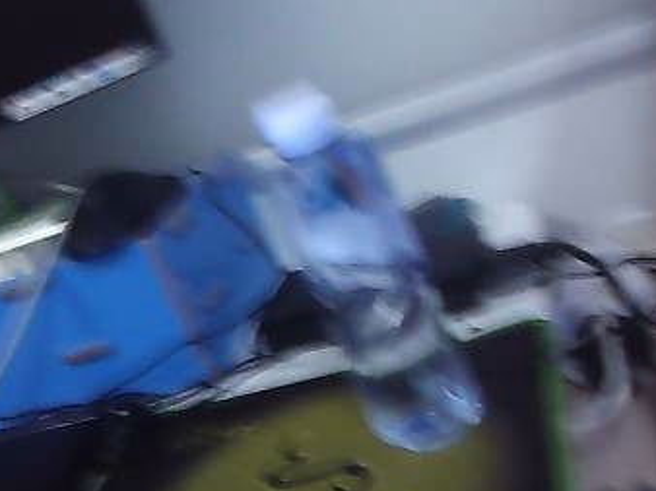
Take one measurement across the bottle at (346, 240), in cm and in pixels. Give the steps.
Real span ≈ 19.2 cm
Opposite edges: (274, 95), (449, 445)
Span in pixels = √((449 − 274)² + (445 − 95)²) = 391 px
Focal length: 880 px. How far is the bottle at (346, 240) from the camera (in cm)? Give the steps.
Depth = focal length × real span / span in pixels = 880 × 19.2 / 391 = 43.2 cm
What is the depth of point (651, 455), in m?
0.469
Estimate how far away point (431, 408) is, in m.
0.434
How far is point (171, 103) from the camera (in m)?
0.779
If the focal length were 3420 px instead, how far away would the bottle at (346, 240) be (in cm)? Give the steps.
Depth = focal length × real span / span in pixels = 3420 × 19.2 / 391 = 167.9 cm
